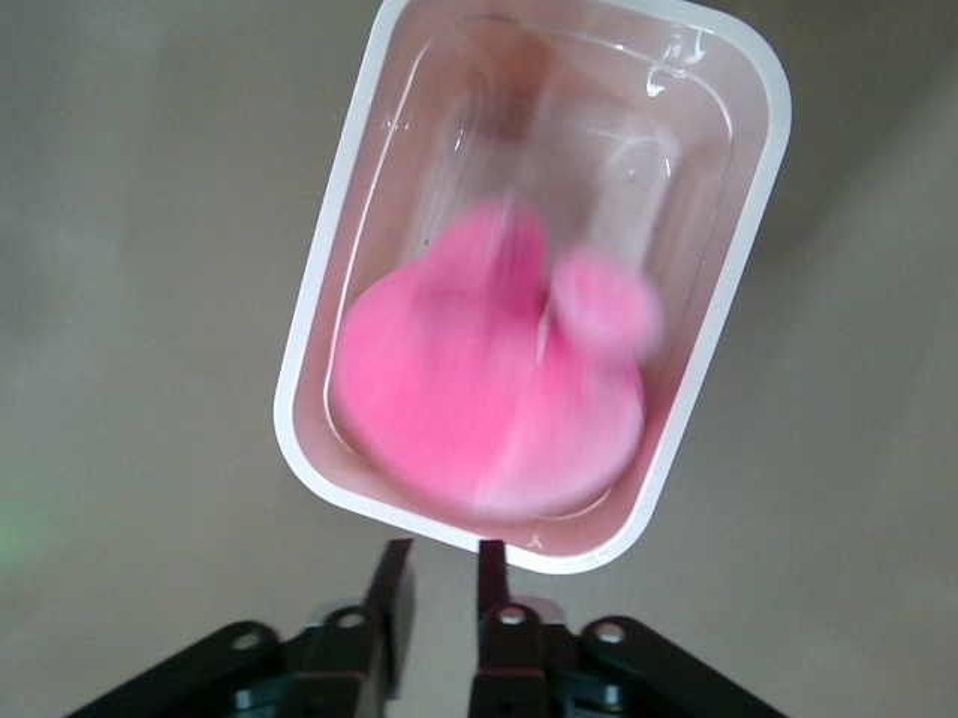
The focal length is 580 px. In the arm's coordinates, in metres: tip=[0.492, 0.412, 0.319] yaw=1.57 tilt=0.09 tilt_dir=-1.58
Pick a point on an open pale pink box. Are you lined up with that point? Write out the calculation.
Open pale pink box: at (755, 223)
Where the gripper would land: (500, 389)
Offset right in the image: about 0.146 m
Offset up in the image: about 0.115 m
Image right, in the arm's axes = (cos(yaw), sin(yaw)) = (cos(1.57), sin(1.57)) = (0.001, 1.000)
Image up, in the arm's axes = (-sin(yaw), cos(yaw)) = (-1.000, 0.001)
Move = offset right * image right + offset up * image up = 0.146 * (0.001, 1.000) + 0.115 * (-1.000, 0.001) = (-0.115, 0.146) m
New position = tip + move = (0.492, 0.412) + (-0.115, 0.146) = (0.377, 0.558) m
Length of the move = sqrt((-0.115)^2 + 0.146^2) = 0.186 m
Lined up (within 0.02 m)? 0.186 >= 0.02, so no
